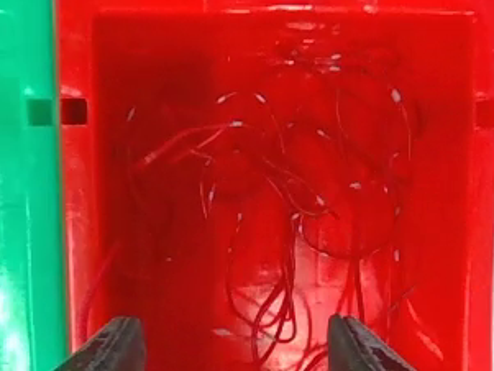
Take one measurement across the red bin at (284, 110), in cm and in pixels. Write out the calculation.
True size ~ 11.7 cm
Opposite edges: (69, 249), (492, 241)
Size in pixels = sqrt((492 - 69)**2 + (249 - 241)**2) = 423 px
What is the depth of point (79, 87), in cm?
18.5
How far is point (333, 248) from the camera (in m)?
0.269
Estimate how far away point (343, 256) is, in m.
0.269
